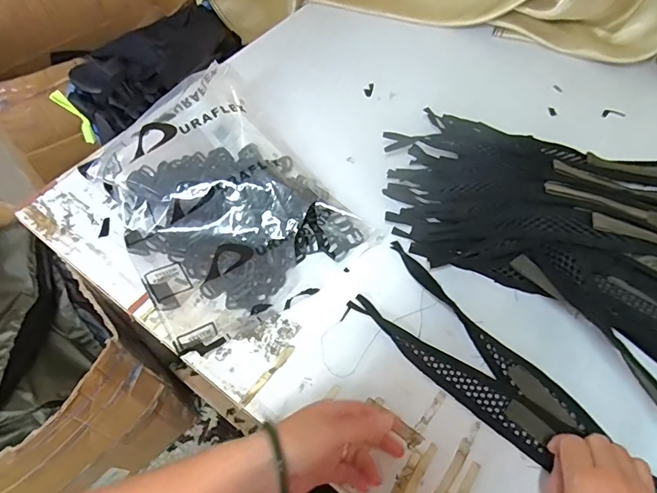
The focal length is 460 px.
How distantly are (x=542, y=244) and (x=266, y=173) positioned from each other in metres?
0.339

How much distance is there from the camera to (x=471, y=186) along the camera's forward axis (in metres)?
0.589

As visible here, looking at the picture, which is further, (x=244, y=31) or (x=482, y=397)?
(x=244, y=31)

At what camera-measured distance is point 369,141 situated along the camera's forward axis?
0.724 metres

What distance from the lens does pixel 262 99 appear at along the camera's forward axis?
744mm

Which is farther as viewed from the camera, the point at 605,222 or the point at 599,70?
the point at 599,70

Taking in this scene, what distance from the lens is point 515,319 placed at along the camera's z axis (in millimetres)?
543

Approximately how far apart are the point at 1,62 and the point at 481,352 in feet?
5.315

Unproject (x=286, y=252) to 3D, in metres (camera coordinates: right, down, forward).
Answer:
(-0.054, 0.008, 0.578)

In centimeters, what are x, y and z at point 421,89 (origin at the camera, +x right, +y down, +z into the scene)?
(15.7, -26.6, 77.6)

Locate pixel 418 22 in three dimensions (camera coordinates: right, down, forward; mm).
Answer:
(174, -433, 885)

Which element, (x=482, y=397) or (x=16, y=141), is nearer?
(x=482, y=397)

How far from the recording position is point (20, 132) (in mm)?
1166

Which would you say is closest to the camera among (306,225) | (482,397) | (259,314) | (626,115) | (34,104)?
(482,397)

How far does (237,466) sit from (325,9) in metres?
0.858

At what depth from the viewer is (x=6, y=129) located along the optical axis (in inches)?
44.91

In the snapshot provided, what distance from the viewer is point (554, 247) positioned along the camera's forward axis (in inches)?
20.51

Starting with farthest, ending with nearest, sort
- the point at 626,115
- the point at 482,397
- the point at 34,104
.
the point at 34,104 → the point at 626,115 → the point at 482,397

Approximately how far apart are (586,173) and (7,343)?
972 millimetres

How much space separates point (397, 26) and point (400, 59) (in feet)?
0.336

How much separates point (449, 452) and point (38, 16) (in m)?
1.652

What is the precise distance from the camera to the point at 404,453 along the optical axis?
0.460 metres

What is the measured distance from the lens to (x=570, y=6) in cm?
76.2
